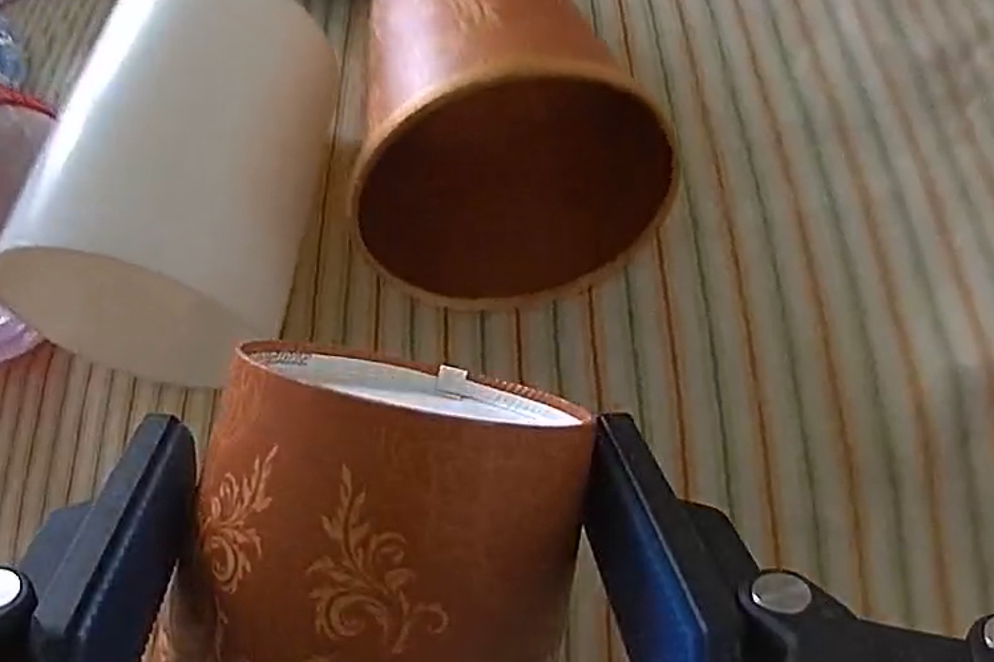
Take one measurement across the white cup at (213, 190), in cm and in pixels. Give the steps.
Actual size ≈ 6.7 cm
Endpoints: (59, 113), (302, 234)
Apparent size = √((302 - 59)² + (234 - 113)²) = 271 px
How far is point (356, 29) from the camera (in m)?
0.275
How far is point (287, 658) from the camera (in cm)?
8.6
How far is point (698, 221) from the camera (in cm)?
19.6
